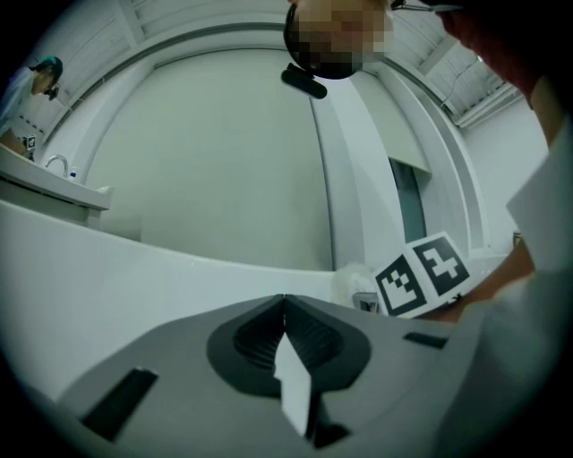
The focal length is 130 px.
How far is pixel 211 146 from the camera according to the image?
1.601ft

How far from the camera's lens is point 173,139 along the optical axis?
0.456 m

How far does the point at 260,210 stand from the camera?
49.5cm

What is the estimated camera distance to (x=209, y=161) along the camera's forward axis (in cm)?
47.9

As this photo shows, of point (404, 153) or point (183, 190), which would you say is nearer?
point (183, 190)

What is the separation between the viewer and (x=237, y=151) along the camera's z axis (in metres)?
0.504

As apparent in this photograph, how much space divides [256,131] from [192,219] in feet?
1.557

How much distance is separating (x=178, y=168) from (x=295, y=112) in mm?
623

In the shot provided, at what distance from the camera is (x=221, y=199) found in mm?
472

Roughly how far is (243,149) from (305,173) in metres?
0.285

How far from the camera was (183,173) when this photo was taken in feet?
1.486

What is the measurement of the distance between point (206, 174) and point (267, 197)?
26.6cm

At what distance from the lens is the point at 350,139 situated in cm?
46.7

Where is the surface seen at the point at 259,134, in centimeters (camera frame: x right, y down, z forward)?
(-12.5, -42.8, 53.0)

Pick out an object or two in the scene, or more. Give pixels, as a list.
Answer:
- faucet [65,165]

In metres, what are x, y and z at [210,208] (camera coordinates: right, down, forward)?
(-0.283, -0.076, 0.461)
